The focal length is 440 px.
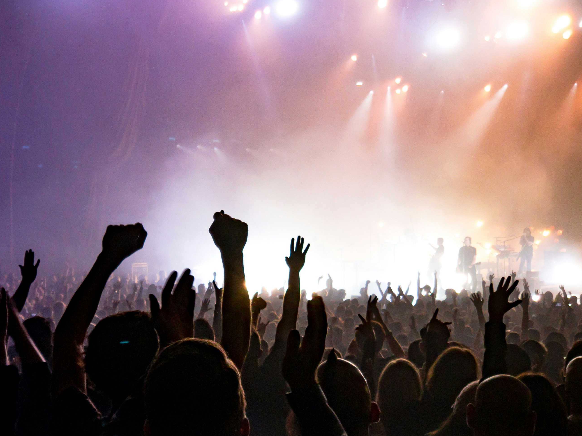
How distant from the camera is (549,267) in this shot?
2525 cm

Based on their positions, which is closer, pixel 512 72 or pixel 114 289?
pixel 114 289

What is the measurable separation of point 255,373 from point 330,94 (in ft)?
78.1

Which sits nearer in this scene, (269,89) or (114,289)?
(114,289)

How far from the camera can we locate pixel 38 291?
40.8 feet

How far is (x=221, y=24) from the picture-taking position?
1881 centimetres

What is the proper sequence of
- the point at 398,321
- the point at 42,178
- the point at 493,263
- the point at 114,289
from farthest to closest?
1. the point at 493,263
2. the point at 42,178
3. the point at 114,289
4. the point at 398,321

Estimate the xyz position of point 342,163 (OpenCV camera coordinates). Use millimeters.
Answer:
(3190, -3459, 28405)

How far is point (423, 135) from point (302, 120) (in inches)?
309

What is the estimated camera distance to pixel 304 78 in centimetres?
2362

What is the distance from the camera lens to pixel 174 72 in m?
19.3

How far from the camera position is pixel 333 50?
23007mm

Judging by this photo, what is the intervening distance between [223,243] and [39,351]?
217cm

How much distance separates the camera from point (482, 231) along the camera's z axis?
2771 centimetres

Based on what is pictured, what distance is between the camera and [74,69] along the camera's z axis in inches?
677

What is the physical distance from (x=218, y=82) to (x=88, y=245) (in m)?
11.1

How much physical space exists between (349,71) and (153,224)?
46.8 ft

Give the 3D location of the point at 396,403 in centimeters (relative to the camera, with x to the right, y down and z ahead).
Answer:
(72, 129, 315)

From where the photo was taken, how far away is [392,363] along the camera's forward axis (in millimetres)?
3272

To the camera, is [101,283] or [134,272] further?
[134,272]

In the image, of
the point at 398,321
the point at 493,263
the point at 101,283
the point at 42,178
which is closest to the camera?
the point at 101,283

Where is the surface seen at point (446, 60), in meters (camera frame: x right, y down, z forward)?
(8.29, -8.55, 24.83)

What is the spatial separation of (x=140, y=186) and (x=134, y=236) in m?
23.6
